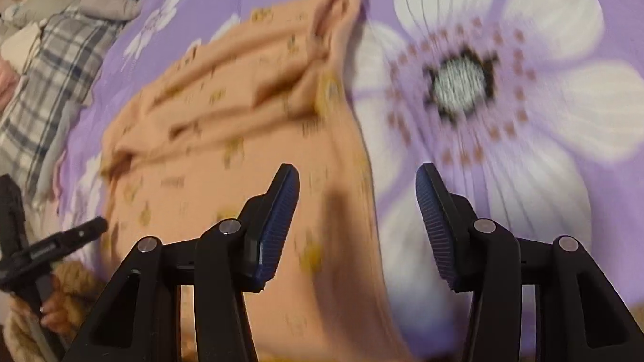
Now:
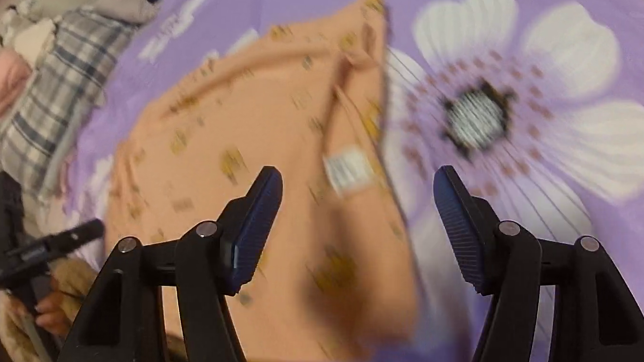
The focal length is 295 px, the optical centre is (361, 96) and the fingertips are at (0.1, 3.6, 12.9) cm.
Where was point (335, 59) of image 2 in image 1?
[316, 37]
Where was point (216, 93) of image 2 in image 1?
[200, 81]
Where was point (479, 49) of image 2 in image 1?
[460, 17]
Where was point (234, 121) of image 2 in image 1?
[219, 107]
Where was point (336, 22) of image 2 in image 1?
[316, 1]
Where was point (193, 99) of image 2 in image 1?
[178, 89]
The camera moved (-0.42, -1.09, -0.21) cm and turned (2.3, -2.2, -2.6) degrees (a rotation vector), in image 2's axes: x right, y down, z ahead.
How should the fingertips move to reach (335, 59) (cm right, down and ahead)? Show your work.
Same point in image 1: (316, 37)
Lens distortion: too large to triangulate
Estimated depth: about 23.3 cm
Right of the camera = (x - centre x) * depth / focal length = (335 - 361) * 23.3 / 295 = -2.1 cm
Down from the camera = (y - centre y) * depth / focal length = (59 - 96) * 23.3 / 295 = -2.9 cm
From the fingertips = (right, down, depth) - fingertips = (-2.1, -2.9, 23.3) - (0.1, 3.6, 12.9) = (-2.2, -6.5, 10.4) cm
Between the fingers? no
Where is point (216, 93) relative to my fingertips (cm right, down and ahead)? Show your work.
Same point in image 1: (200, 81)
Lens distortion: too large to triangulate
Estimated depth: about 28.2 cm
Right of the camera: about -15.1 cm
Down from the camera: about -0.4 cm
From the fingertips = (right, down, depth) - fingertips = (-15.1, -0.4, 28.2) - (0.1, 3.6, 12.9) = (-15.2, -4.0, 15.3) cm
Between the fingers? no
